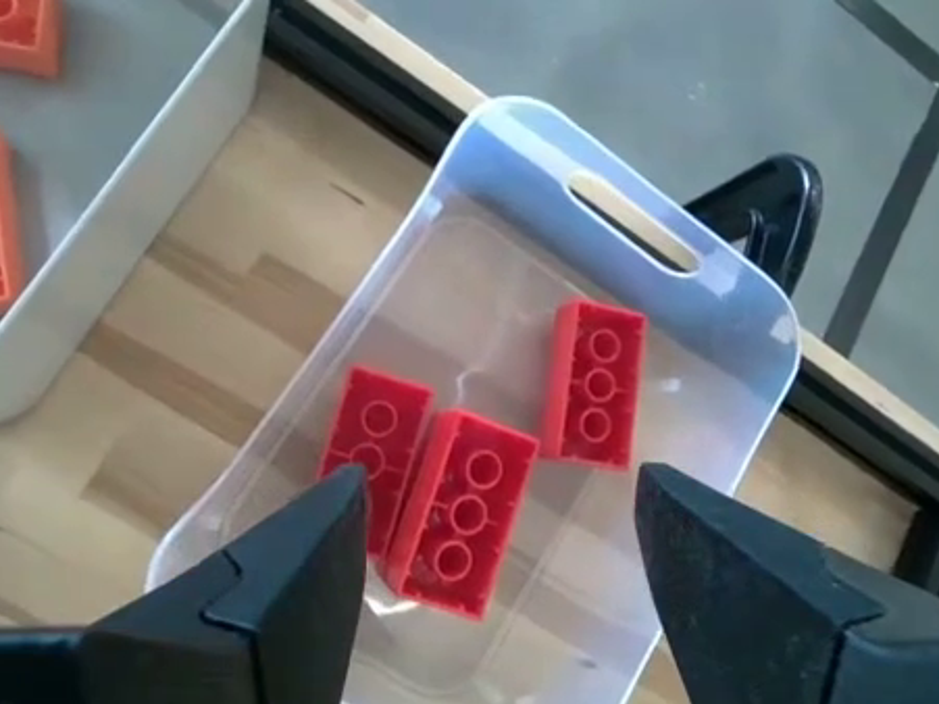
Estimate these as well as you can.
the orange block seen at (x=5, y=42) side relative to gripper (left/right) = left
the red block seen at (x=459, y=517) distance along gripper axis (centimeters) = 10.5
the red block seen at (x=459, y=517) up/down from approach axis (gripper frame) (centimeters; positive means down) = 7.2
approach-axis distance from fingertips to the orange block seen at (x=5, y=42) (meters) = 0.163
